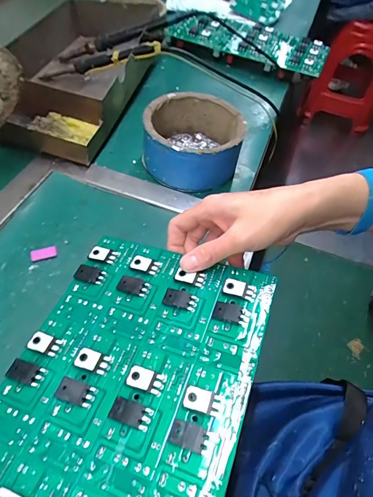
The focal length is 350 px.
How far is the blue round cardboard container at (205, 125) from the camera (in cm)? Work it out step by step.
Opposite edges: (143, 132), (245, 132)
True span ≈ 12.9 cm
Span in pixels = 245 - 143 = 102 px
Depth = focal length · true span / span in pixels = 350 · 12.9 / 102 = 44.3 cm
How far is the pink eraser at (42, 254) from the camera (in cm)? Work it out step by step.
Opposite edges: (30, 257), (57, 250)
True span ≈ 3.0 cm
Span in pixels = √((57 - 30)² + (257 - 250)²) = 28 px
Depth = focal length · true span / span in pixels = 350 · 3.0 / 28 = 37.5 cm
